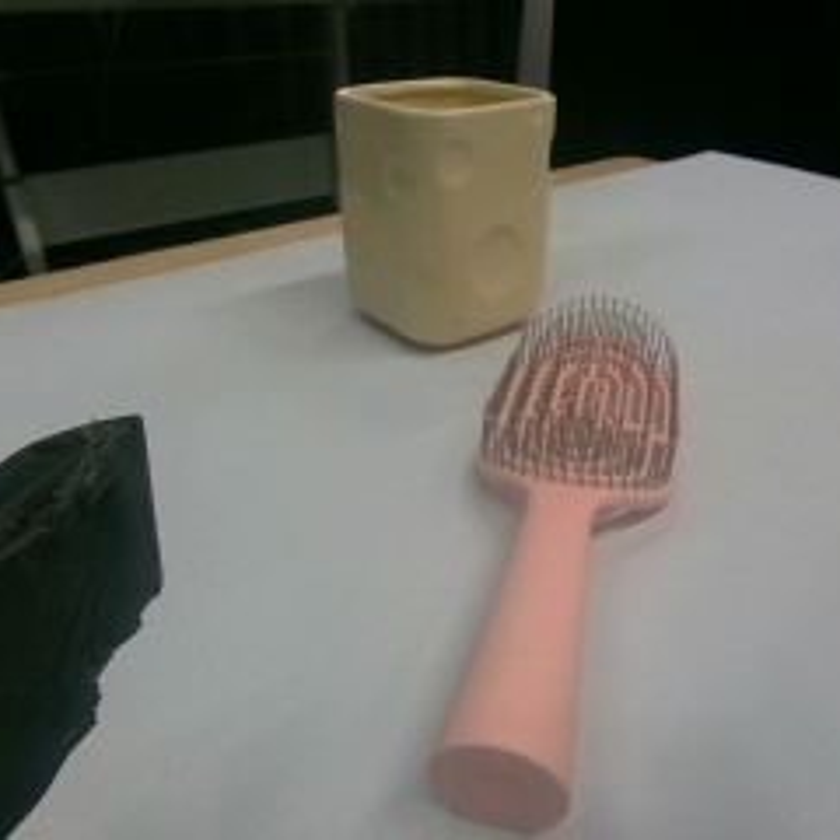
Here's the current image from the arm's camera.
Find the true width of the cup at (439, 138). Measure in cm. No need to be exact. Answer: 10 cm
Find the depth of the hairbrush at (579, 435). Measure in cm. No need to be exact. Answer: 28 cm
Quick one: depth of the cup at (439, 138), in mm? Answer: 310 mm
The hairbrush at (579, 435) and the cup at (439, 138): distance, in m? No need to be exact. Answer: 0.14 m
